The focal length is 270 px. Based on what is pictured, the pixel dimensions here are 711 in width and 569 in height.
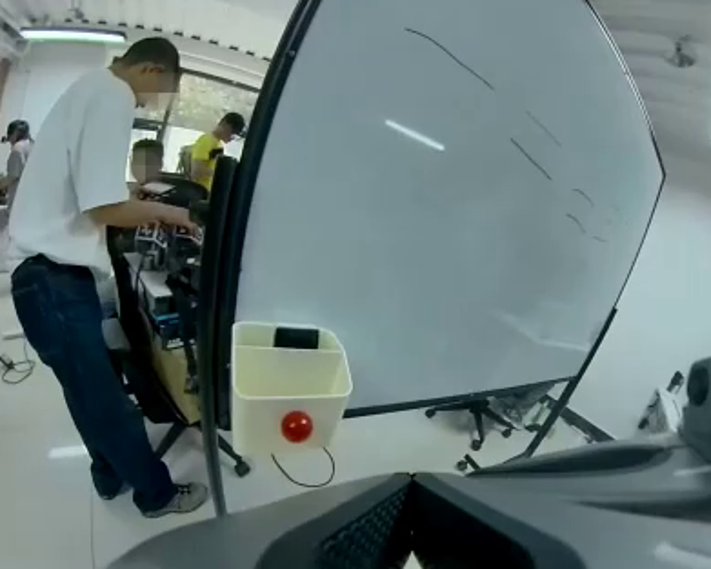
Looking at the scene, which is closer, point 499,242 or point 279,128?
point 279,128

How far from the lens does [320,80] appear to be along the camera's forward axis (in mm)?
255

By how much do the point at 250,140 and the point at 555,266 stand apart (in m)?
0.57

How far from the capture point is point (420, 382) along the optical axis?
0.46 m

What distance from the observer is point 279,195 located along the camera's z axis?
0.926 ft

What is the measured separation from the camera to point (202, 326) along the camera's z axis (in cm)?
28.3

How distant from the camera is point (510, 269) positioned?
1.436 feet

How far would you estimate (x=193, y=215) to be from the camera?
0.26 metres

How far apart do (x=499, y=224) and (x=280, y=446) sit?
0.43 m

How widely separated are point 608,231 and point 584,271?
0.13 metres

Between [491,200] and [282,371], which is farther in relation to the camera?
[491,200]

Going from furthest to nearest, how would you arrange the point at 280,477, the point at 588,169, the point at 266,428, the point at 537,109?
the point at 280,477, the point at 588,169, the point at 537,109, the point at 266,428

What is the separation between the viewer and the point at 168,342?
0.74 m

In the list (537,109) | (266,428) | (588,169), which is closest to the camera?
(266,428)

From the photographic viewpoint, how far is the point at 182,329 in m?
0.75

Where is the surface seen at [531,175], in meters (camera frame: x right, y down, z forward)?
(0.277, -0.187, 0.383)

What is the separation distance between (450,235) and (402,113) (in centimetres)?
17.0

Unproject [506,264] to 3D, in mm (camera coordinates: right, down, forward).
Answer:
(256, -40, 429)

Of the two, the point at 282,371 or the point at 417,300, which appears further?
the point at 417,300

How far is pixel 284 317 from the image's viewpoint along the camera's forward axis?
328mm

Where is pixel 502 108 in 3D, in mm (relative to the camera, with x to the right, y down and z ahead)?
(194, -256, 326)

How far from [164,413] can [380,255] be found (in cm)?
92.9

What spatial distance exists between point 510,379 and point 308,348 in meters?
0.52
